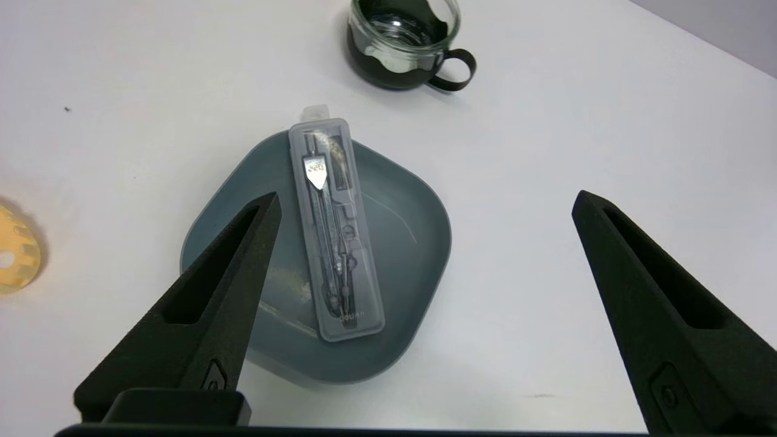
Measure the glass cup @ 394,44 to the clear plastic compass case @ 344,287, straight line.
15.5 centimeters.

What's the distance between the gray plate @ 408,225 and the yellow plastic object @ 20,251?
20.7 centimeters.

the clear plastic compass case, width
3.6 centimeters.

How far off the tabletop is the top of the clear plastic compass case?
3.5 centimeters.

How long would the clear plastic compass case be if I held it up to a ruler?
12.6 centimeters.

